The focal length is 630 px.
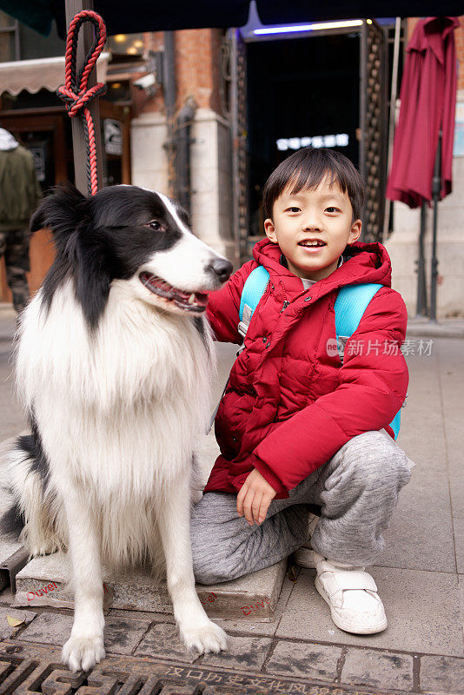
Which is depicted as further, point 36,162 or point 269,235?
point 36,162

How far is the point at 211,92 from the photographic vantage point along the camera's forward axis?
759 centimetres

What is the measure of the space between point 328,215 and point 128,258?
71 centimetres

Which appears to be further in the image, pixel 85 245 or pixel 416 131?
pixel 416 131

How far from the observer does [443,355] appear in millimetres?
5574

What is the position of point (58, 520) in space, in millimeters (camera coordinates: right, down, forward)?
(-583, 583, 2113)

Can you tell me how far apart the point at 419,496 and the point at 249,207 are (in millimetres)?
6482

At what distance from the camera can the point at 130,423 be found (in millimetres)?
1790

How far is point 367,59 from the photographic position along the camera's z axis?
678 centimetres

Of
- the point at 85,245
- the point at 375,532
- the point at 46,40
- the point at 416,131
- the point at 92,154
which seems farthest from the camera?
the point at 46,40

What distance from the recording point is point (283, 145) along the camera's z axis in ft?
31.6

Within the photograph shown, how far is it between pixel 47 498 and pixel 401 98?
5.88m

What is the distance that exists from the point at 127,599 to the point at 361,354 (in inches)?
43.7

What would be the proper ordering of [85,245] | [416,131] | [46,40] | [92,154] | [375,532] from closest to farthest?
[85,245], [375,532], [92,154], [416,131], [46,40]

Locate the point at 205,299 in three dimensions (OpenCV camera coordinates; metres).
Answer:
(-0.07, -0.13, 1.72)

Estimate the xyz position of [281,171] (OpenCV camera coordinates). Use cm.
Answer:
(16, -59, 209)

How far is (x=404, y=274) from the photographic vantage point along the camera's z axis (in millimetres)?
7270

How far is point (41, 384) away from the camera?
70.6 inches

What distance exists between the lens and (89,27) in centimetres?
238

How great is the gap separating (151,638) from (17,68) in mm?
6666

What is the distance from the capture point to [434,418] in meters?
3.92

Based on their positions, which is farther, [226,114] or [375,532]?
[226,114]

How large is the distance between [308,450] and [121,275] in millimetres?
742
